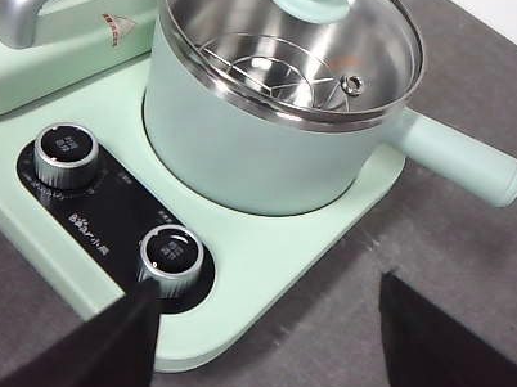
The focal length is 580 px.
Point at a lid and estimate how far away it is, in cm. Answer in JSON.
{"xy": [286, 28], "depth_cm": 33.2}
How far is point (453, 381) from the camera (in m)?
0.08
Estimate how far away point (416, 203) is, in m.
0.47
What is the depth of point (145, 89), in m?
0.36
